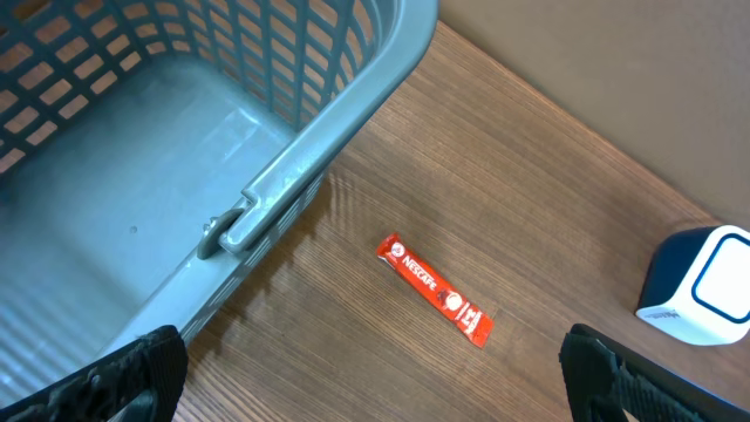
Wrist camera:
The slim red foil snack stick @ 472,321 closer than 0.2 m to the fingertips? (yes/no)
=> no
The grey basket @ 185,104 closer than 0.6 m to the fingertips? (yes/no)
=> yes
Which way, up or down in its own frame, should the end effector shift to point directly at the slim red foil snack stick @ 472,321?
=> down
